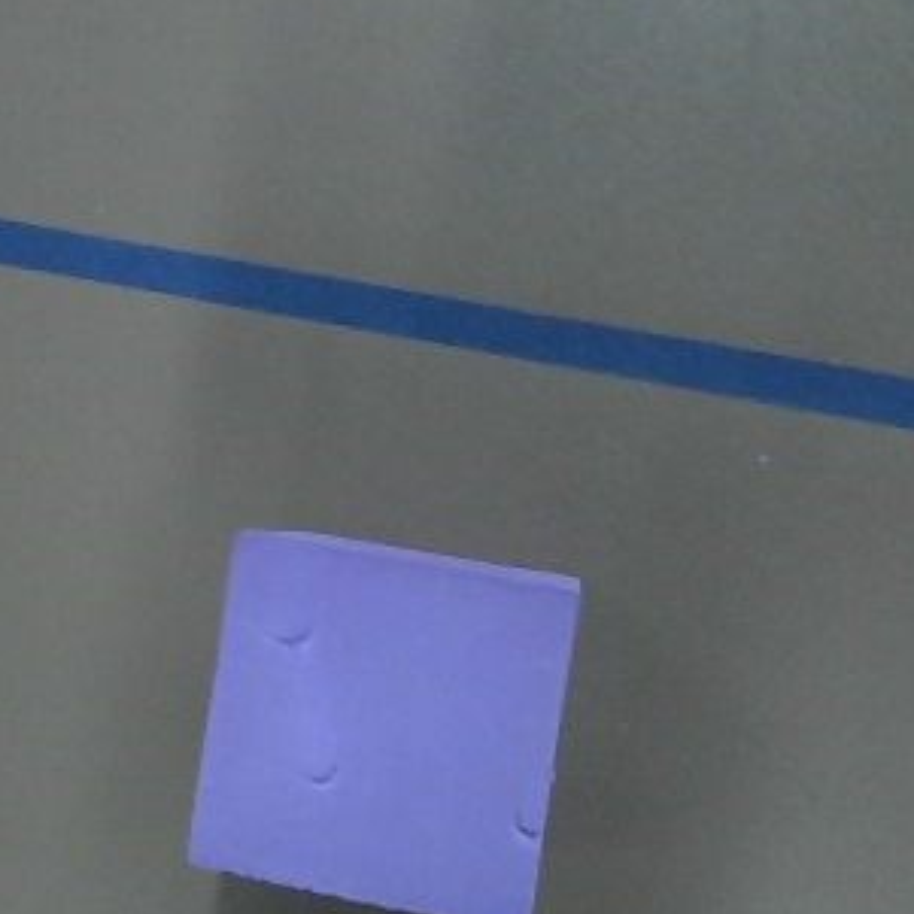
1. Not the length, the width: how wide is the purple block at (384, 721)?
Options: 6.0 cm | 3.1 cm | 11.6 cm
6.0 cm
